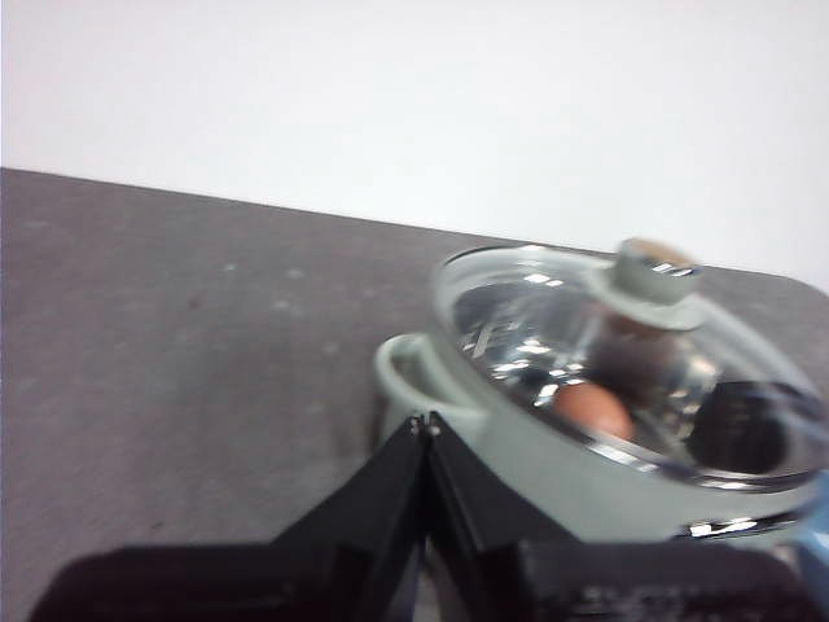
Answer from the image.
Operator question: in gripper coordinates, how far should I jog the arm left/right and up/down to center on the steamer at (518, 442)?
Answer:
Right: 4.4 cm; down: 8.0 cm
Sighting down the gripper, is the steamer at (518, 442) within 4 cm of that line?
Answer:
Nope
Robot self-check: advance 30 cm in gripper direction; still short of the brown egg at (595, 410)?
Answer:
Nope
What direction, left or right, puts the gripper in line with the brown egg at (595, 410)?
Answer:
Right
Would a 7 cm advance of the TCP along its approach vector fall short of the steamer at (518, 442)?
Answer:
Yep
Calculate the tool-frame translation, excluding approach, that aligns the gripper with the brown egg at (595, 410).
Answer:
Right: 10.8 cm; down: 11.7 cm
